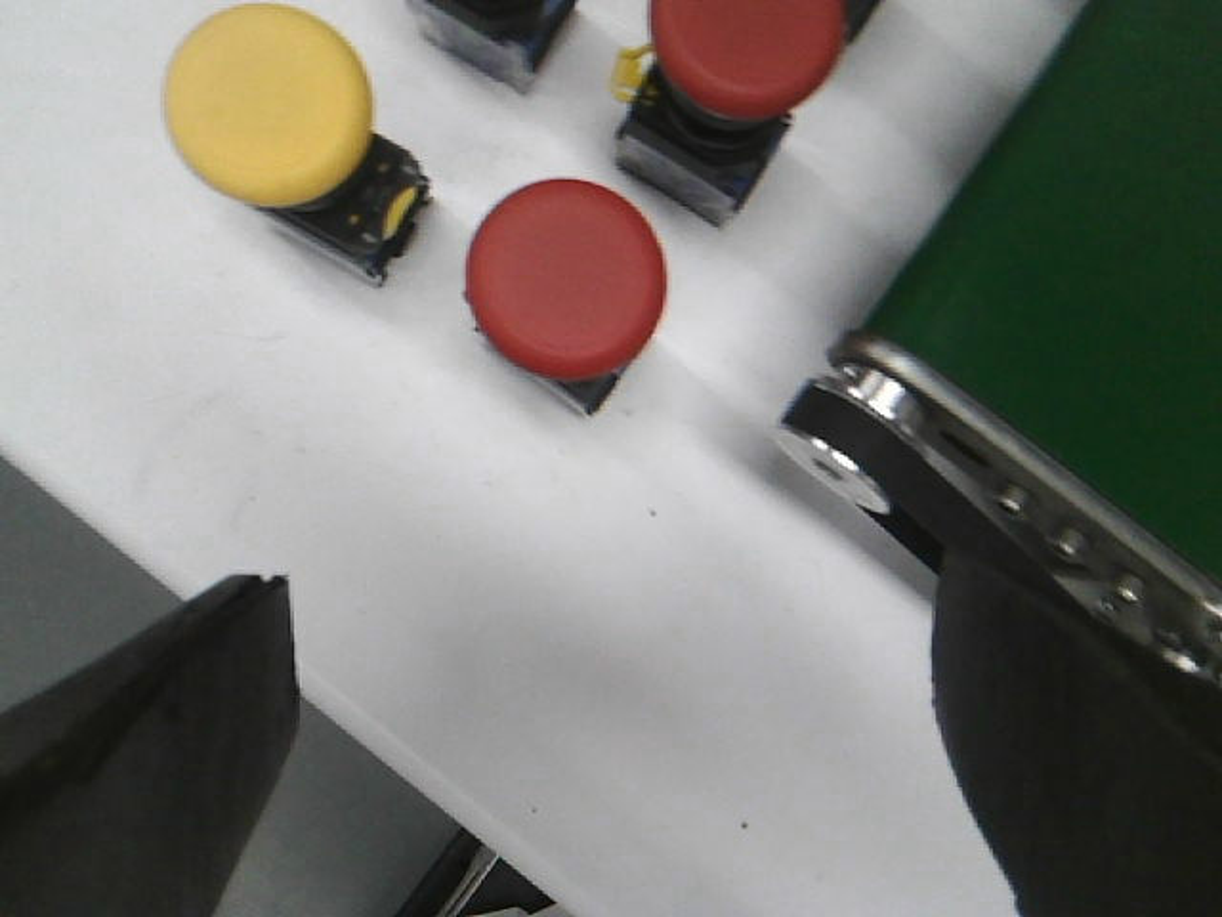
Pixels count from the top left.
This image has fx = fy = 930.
direction to move the red button at (566, 268) to reach the yellow button at (270, 100), left or right: left
Looking at the image, the yellow button at (270, 100) is positioned relative to the red button at (566, 268) in this vertical direction: up.
